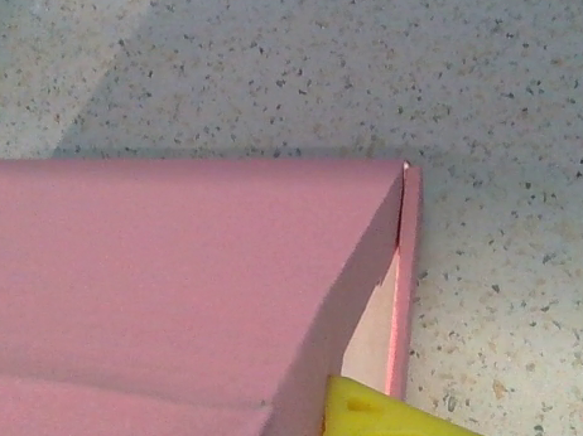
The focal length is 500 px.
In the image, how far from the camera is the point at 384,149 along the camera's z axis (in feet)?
0.660

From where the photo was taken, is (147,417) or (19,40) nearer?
(147,417)

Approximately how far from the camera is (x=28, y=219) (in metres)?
0.141

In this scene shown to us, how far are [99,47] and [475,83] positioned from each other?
19.4cm

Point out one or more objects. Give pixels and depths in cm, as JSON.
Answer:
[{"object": "pink side wall", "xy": [337, 296], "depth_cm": 9.6}]

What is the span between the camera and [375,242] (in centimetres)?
12.6

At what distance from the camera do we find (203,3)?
0.829ft

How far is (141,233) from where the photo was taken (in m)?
0.122

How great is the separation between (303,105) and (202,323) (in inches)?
5.93

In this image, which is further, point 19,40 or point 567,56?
point 19,40

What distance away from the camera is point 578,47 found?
186mm

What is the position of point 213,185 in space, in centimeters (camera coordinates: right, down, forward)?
(-2.3, -1.0, 14.9)

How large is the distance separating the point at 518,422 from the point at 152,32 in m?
0.242

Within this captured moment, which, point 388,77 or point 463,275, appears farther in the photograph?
point 388,77

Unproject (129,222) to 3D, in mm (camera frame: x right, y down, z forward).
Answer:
(-42, 1, 130)

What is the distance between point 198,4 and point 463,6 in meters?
0.130

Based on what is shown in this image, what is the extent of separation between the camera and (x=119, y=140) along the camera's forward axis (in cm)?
24.7

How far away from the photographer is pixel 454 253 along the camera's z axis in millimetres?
181
